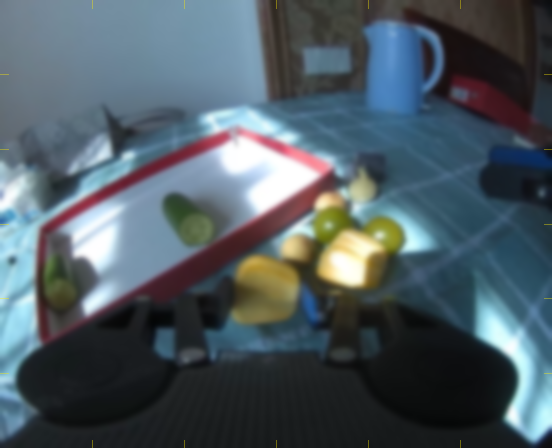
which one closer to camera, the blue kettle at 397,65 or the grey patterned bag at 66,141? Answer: the grey patterned bag
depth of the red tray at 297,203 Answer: around 23.4 centimetres
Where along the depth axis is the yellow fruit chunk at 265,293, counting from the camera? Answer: around 13.8 centimetres
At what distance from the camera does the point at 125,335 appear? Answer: around 6.4 centimetres
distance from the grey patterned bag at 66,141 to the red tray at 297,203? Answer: around 48.1 centimetres
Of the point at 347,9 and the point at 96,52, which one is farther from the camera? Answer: the point at 347,9
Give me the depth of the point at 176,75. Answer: around 64.7 centimetres
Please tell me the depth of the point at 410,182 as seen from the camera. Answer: around 28.8 centimetres
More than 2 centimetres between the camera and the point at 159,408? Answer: yes
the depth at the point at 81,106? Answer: around 57.7 centimetres
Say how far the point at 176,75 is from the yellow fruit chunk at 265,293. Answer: around 74.1 centimetres
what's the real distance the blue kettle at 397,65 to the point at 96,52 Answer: around 81.3 centimetres
